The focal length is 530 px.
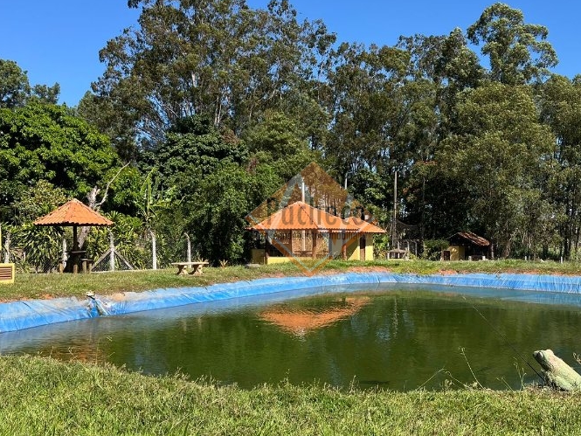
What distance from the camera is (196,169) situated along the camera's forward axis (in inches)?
857

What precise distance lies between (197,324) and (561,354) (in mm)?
6289

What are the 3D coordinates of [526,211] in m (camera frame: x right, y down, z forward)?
(9.21, -0.27, 20.17)

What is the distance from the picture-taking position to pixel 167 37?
80.6 ft

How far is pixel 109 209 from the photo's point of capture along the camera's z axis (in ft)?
65.4

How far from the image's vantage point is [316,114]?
26.5 m

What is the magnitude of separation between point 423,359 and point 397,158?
19.3 metres

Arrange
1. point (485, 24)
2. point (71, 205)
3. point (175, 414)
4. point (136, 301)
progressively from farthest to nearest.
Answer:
1. point (485, 24)
2. point (71, 205)
3. point (136, 301)
4. point (175, 414)

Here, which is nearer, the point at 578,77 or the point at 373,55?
the point at 578,77

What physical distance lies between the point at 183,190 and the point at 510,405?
59.0 ft

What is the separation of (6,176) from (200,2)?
1241 cm

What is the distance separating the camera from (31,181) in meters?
17.6

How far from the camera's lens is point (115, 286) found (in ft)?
38.4

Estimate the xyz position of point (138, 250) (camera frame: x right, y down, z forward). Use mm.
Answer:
(-4693, 1001, 16501)

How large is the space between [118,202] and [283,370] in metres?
14.4

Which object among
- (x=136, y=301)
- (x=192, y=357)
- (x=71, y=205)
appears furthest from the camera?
(x=71, y=205)

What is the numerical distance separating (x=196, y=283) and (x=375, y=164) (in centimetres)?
1499

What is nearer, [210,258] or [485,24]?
[210,258]

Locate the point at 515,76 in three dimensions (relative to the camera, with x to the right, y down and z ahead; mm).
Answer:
(10259, -6439, 23561)

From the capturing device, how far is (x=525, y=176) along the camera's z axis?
1992 cm

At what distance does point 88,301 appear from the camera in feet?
34.9

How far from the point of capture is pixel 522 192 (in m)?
19.0

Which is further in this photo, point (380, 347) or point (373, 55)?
point (373, 55)
